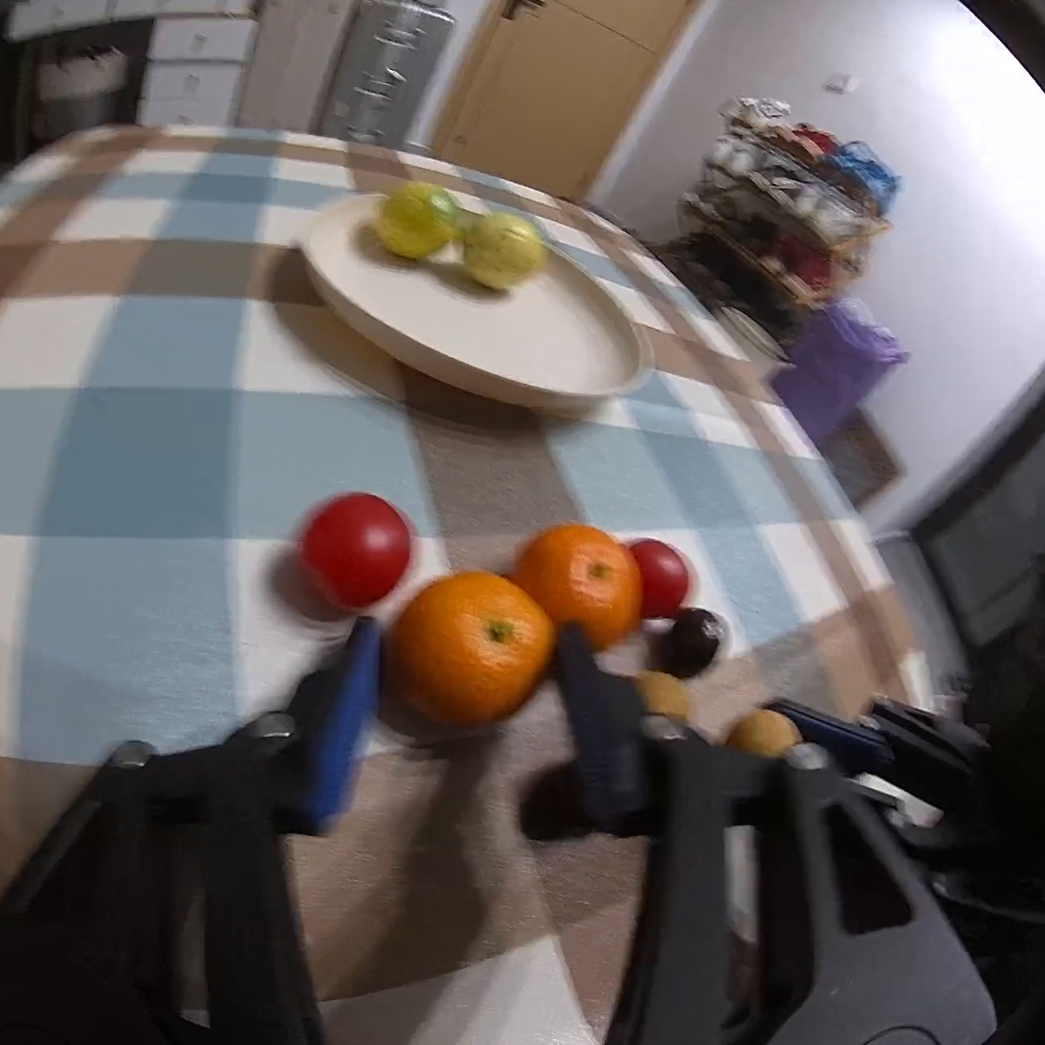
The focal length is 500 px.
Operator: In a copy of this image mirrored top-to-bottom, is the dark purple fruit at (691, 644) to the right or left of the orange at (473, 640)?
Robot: right
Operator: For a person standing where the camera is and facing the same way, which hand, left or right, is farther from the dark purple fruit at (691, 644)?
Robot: left
